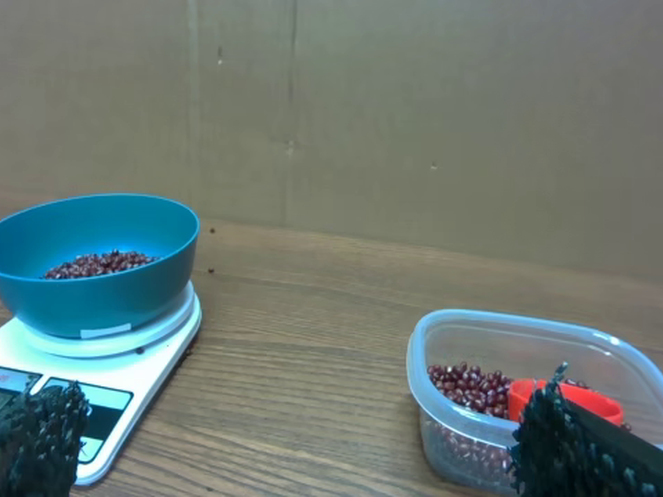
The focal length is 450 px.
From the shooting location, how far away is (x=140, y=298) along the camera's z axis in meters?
0.319

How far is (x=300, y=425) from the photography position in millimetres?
323

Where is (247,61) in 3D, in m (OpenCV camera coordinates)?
(-0.107, -0.240, 0.566)

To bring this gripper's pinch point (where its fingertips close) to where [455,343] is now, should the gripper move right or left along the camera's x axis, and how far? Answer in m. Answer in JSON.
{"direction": "right", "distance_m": 0.098}

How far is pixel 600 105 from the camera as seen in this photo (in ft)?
1.714

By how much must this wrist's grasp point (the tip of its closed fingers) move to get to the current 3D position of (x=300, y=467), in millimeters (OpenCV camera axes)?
(-15, 109, 198)

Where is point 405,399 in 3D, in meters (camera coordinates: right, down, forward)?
(0.058, 0.120, 0.358)

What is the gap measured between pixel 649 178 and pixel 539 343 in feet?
1.107

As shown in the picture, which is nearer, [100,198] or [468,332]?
[468,332]

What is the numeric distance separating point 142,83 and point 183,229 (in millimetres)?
310

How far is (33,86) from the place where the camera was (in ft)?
2.058

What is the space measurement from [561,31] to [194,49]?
17.19 inches

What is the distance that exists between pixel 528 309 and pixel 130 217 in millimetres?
427

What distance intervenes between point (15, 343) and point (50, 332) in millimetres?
57

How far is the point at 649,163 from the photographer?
0.537 meters

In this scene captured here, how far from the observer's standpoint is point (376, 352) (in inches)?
16.02

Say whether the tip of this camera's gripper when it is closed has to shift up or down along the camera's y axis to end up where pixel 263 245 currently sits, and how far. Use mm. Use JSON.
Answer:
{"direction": "up", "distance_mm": 39}

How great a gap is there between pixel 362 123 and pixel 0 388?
0.464 metres

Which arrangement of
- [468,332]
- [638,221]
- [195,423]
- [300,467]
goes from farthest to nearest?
[638,221] > [468,332] > [195,423] > [300,467]

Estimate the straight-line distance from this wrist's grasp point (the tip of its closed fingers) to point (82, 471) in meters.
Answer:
0.240

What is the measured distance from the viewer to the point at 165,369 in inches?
13.20

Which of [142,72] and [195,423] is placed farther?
[142,72]

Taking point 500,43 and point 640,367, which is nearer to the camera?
point 640,367

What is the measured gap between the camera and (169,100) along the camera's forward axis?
1.977 feet

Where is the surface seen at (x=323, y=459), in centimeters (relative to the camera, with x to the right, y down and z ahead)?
(-0.5, 14.1, 30.0)

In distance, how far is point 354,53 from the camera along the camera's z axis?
1.780 feet

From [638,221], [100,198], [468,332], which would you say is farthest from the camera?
[638,221]
